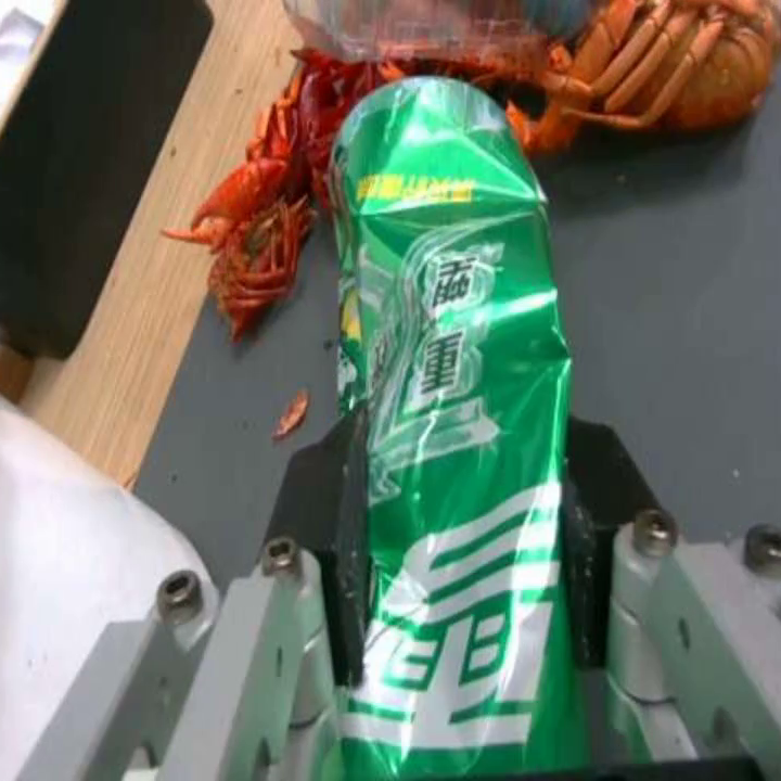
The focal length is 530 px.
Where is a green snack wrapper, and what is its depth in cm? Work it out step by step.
Pixel: (453, 348)
Edges: (370, 430), (565, 421)
Size in pixels = sqrt((565 - 370)**2 + (430 - 421)**2) = 195 px
True size ~ 3.9 cm
Depth = focal length * true size / size in pixels = 530 * 3.9 / 195 = 10.6 cm
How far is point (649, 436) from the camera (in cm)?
13.3
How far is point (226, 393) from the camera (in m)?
0.238
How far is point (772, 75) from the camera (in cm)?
14.5
